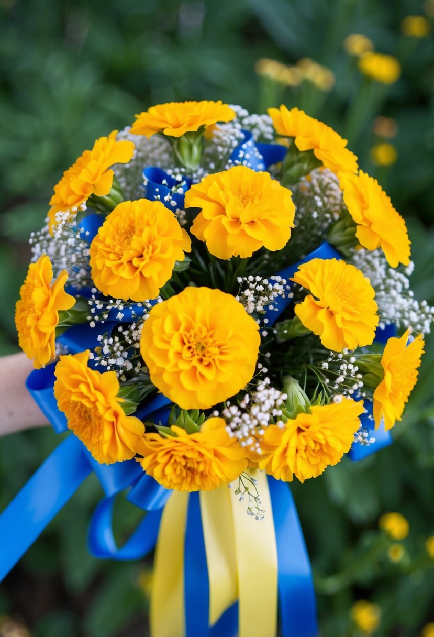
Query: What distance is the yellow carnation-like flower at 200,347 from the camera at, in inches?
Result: 16.1in or so.
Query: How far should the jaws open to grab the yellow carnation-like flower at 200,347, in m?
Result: Maybe 0.059m.
